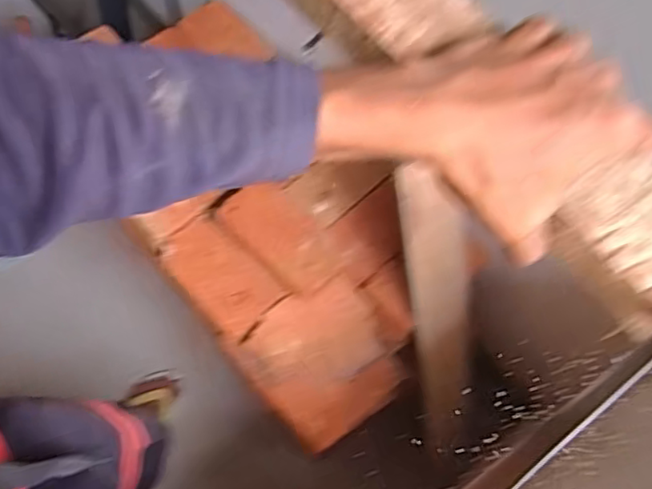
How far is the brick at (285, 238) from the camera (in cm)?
92.5
